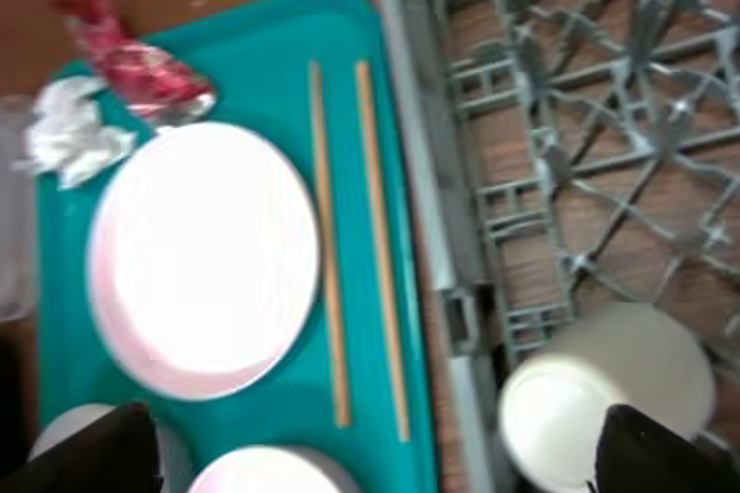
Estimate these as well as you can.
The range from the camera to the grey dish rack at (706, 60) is 0.31 m.
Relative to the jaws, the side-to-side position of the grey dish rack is 0.18 m right.
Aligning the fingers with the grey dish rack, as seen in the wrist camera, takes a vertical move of 0.02 m up.
